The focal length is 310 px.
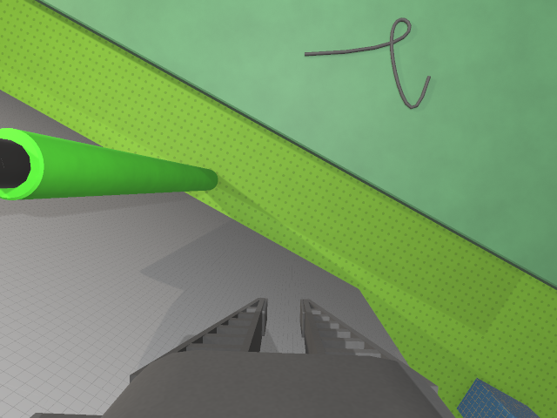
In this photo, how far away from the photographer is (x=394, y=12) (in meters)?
0.367

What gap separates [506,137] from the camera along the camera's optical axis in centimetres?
37.3

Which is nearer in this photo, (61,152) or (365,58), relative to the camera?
(365,58)

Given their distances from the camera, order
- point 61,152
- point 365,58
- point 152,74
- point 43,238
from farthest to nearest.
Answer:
point 152,74, point 43,238, point 61,152, point 365,58

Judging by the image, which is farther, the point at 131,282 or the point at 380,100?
the point at 131,282

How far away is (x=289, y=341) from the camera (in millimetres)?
541

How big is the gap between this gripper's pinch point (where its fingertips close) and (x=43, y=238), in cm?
45.5

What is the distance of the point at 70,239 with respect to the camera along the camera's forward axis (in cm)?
48.1

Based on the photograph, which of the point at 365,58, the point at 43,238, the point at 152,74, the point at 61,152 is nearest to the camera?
the point at 365,58

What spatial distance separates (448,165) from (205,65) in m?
0.326

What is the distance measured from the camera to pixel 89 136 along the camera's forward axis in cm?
129.7

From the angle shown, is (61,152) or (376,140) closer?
(376,140)

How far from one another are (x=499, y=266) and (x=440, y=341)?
1.303 ft

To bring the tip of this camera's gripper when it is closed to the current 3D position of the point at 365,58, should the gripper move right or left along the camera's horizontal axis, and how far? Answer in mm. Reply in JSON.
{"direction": "right", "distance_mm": 103}

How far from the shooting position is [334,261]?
1.291 m

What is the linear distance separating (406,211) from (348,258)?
30.8cm

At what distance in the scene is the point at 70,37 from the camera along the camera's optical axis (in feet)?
4.164

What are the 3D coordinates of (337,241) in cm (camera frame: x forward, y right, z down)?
(128.5, 24.7, 13.7)

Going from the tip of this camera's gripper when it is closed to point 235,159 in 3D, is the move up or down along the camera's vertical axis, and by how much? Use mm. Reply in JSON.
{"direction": "up", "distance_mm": 255}

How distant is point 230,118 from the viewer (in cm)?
126.6

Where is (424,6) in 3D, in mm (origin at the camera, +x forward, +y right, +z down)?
(366, 174, -242)

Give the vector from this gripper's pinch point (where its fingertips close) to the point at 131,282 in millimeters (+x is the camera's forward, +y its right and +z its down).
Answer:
(307, -222, 61)

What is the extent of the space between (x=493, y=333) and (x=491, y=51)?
52.43 inches

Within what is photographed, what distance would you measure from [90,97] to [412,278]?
1545 mm

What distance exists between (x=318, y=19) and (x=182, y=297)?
1.449ft

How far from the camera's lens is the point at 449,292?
4.200ft

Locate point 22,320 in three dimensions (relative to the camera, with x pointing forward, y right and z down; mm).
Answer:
(298, -250, 109)
